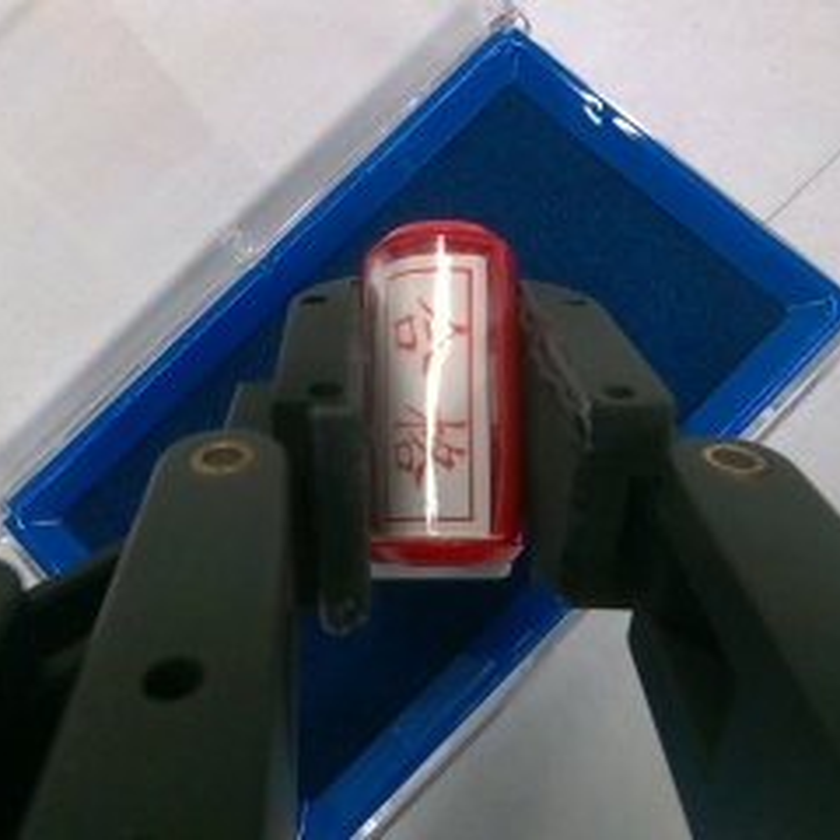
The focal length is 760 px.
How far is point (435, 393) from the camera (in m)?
0.101
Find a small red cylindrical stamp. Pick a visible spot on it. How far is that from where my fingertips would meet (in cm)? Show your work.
Where the fingertips would meet: pixel (418, 387), depth ≈ 10.8 cm
Small red cylindrical stamp: pixel (439, 267), depth ≈ 10.5 cm
Forward = object depth - fingertip depth = 10.5 - 10.8 = -0.3 cm
Right of the fingertips ≈ 0.3 cm
Down from the fingertips ≈ -1.6 cm
Total distance = √(forward² + right² + down²) = √((-0.3)² + 0.3² + (-1.6)²) = 1.7 cm
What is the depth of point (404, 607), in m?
0.127
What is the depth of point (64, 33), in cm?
17.2
